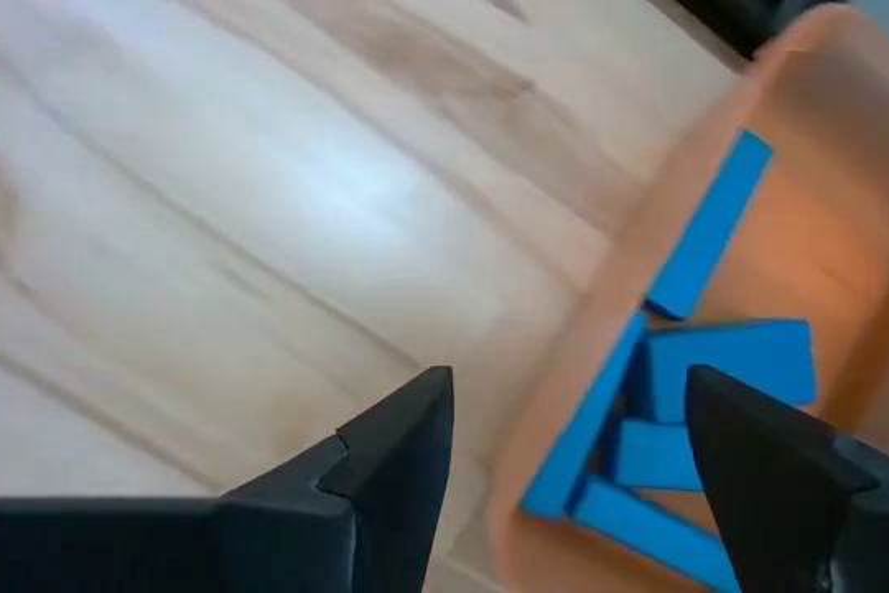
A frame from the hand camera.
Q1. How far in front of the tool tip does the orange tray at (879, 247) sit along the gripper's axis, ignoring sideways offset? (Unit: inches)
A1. About 5.0 in along the axis.

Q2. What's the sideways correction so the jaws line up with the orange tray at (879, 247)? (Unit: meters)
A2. About 0.147 m to the right.

